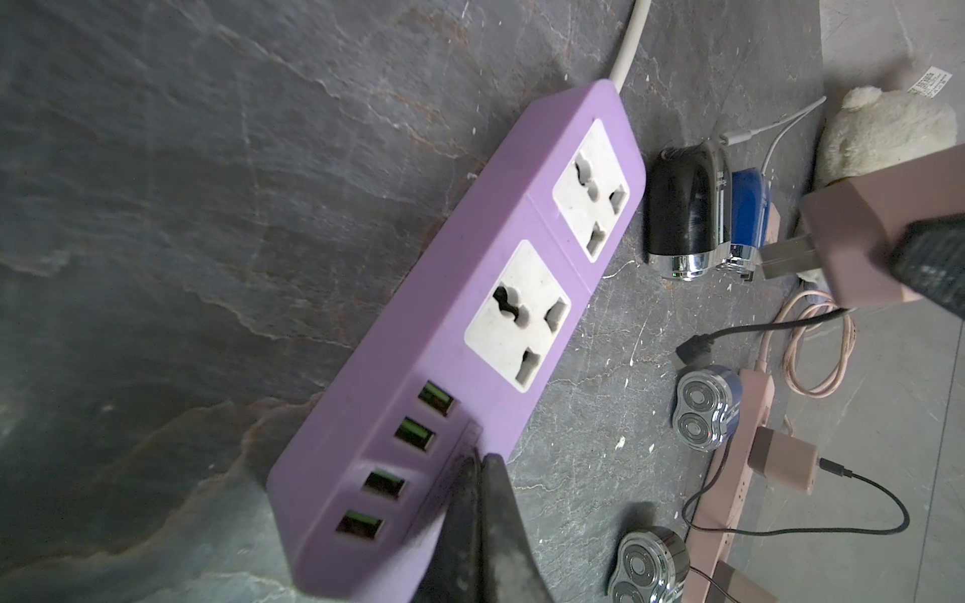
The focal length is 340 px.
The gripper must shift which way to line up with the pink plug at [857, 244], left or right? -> right
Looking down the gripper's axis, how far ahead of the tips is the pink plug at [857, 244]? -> 3.3 centimeters
